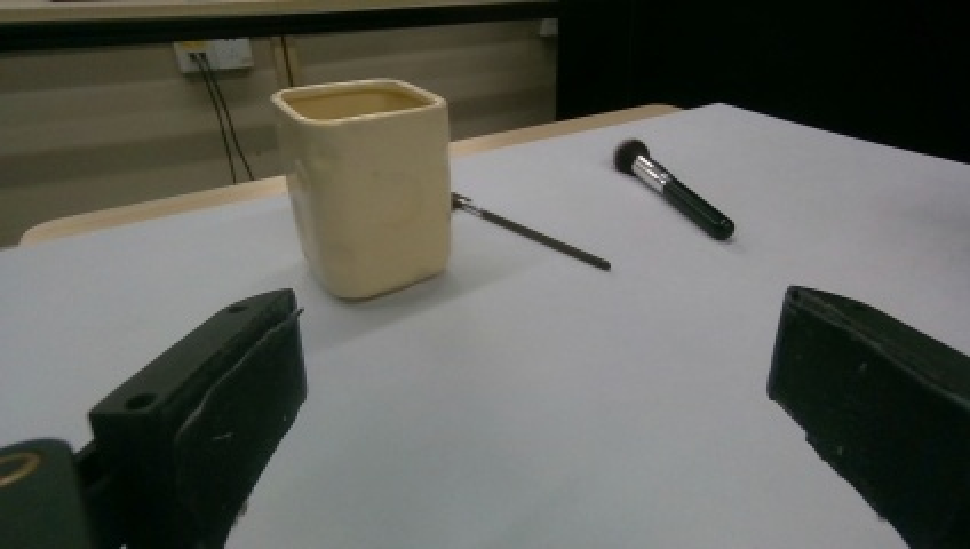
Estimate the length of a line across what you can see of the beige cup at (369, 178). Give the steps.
True span ≈ 13.1 cm
Edges: (357, 82), (383, 291)
Span in pixels = √((383 - 357)² + (291 - 82)²) = 211 px
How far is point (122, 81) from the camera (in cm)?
115.7
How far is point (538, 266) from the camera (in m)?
0.331
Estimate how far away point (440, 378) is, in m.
0.242
